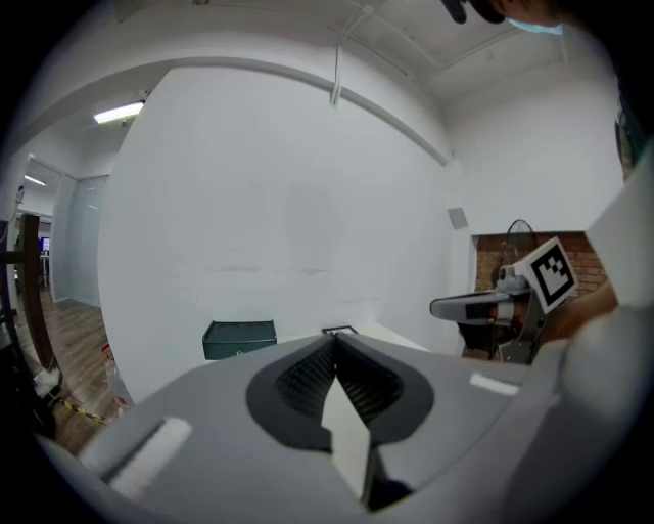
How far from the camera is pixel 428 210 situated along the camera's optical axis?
3.314 ft

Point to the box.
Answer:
(238,340)

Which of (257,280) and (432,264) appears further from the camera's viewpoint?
(432,264)

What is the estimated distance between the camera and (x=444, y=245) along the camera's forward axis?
1.129 m

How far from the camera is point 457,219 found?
114.0 centimetres

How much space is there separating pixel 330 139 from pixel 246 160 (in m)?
0.414

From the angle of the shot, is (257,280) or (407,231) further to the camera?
(407,231)

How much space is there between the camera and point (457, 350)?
1.122m

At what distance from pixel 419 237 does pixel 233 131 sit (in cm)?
118.4

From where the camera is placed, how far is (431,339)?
3.716 feet

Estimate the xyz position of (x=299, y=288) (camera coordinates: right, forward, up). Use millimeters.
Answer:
(-119, 617, -110)

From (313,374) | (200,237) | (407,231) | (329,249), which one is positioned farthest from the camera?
(407,231)

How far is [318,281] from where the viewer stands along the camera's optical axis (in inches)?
25.64

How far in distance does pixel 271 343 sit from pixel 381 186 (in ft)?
2.957

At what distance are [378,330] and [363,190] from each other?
704mm

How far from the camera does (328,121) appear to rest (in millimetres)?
634

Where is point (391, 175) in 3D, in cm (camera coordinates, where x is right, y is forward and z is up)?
(38.1, 82.9, 52.1)

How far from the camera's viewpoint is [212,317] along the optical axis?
471 millimetres
